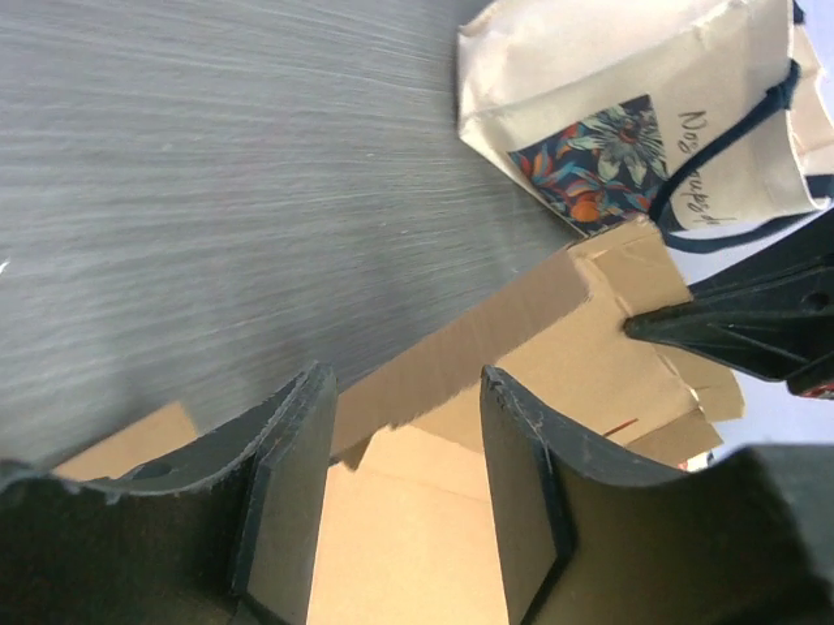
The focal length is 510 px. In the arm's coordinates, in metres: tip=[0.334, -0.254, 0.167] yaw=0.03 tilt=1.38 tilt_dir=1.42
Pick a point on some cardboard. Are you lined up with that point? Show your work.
Cardboard: pixel (571, 361)
Spot straight below the gripper: (204, 448)
Offset right in the image ≈ 0.144 m
Offset up in the image ≈ 0.047 m
Image right, in the arm's axes = (cos(yaw), sin(yaw)) = (cos(0.03), sin(0.03)) = (1.000, 0.030)
Image up, in the arm's axes = (-sin(yaw), cos(yaw)) = (-0.030, 1.000)
Move = offset right · image right + offset up · image up = 0.144 · (1.000, 0.030) + 0.047 · (-0.030, 1.000) = (0.143, 0.051) m
New position = tip + move = (0.334, -0.254) + (0.143, 0.051) = (0.477, -0.203) m
Length of the move = √(0.143² + 0.051²) = 0.152 m
Lined up (within 0.02 m)? 0.152 ≥ 0.02, so no
